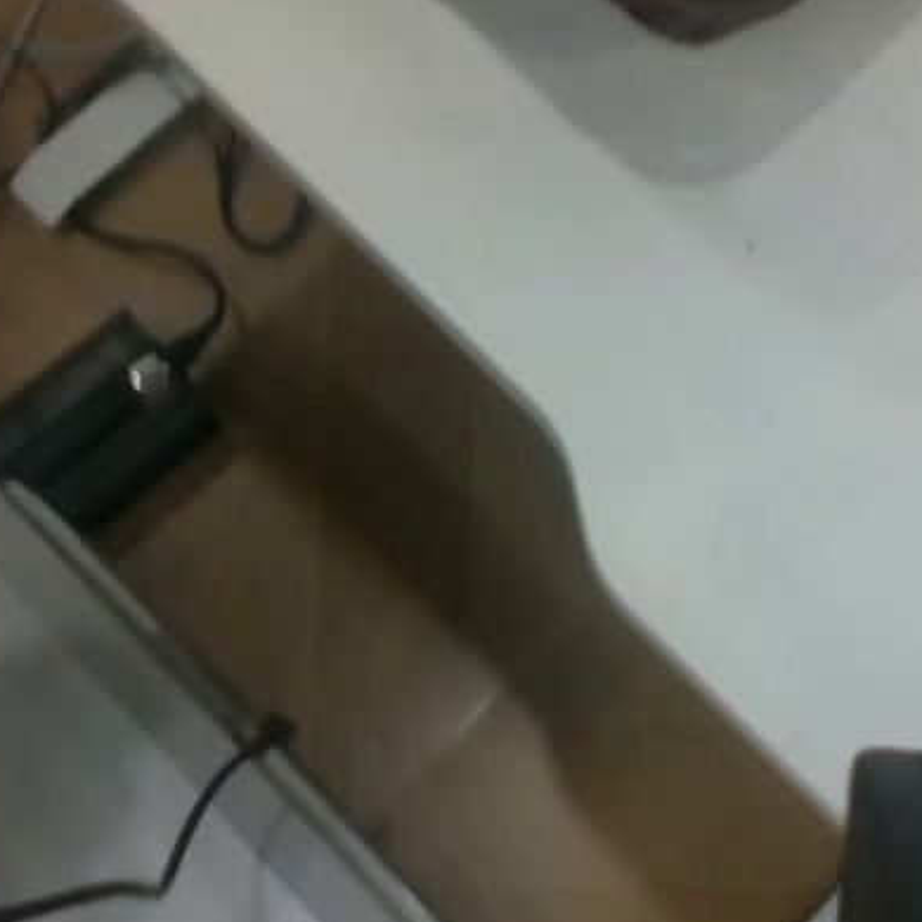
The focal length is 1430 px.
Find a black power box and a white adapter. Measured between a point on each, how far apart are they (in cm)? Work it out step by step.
Black power box: at (98, 414), depth ≈ 131.0 cm
White adapter: at (98, 135), depth ≈ 139.6 cm
Difference in the image plane ≈ 27.5 cm
Depth difference = 139.6 - 131.0 = 8.6 cm
Total distance = √(difference in the image plane² + depth difference²) = √(27.5² + 8.6²) = 28.8 cm
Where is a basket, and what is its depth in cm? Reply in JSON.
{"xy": [658, 5], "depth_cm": 38.6}
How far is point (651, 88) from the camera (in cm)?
46.6
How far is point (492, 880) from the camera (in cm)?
126.4
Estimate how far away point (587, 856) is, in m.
1.26
